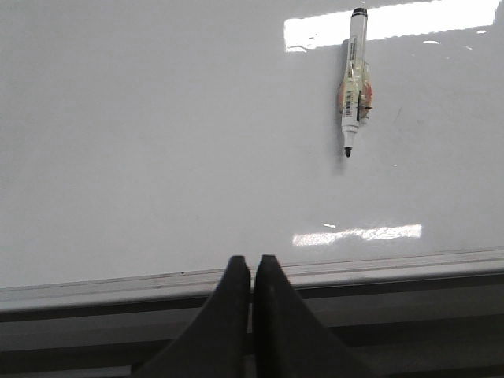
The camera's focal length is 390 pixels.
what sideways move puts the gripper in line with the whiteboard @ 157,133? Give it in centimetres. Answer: Best guess: 8.3 cm to the left.
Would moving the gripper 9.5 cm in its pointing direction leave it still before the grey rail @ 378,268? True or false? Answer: true
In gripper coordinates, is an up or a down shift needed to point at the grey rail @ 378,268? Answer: Shift down.
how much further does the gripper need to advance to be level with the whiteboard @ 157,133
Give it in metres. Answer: 0.252 m ahead.
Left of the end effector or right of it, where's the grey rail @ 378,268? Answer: Right, no doubt.
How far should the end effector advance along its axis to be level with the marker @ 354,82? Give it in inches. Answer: Approximately 9.6 in.
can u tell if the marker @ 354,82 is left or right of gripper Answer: I'd say right.
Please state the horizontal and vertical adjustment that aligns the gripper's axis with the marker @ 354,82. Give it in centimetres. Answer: Go 9.2 cm to the right and 2.7 cm up.
